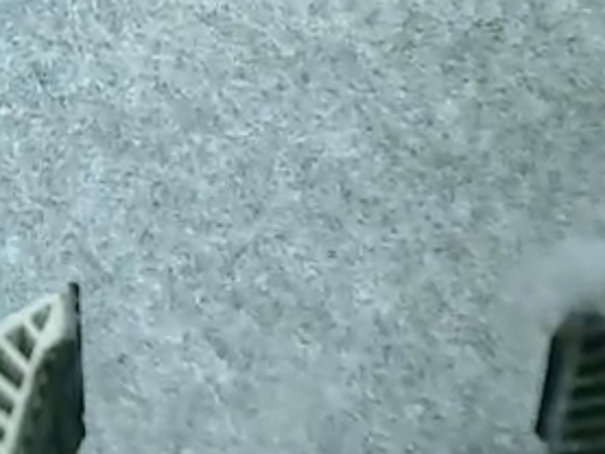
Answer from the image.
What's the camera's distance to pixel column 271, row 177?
About 238 mm.
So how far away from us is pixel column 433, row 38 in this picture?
About 244 mm from the camera.
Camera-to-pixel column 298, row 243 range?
237 mm, roughly.
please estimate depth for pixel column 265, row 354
234 mm from the camera.
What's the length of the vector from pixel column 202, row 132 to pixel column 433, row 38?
About 60 mm.
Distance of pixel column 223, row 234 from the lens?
236 mm from the camera.
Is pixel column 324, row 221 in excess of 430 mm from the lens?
no
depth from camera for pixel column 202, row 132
Depth: 238 mm.
